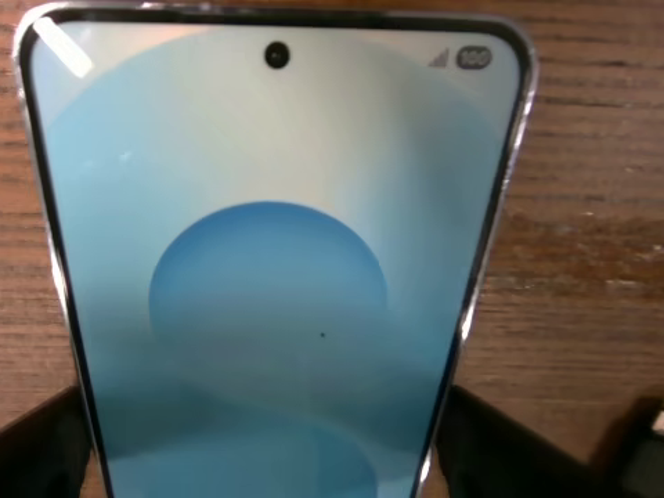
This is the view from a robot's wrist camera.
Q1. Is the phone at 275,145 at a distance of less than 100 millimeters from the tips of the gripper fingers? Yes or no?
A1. Yes.

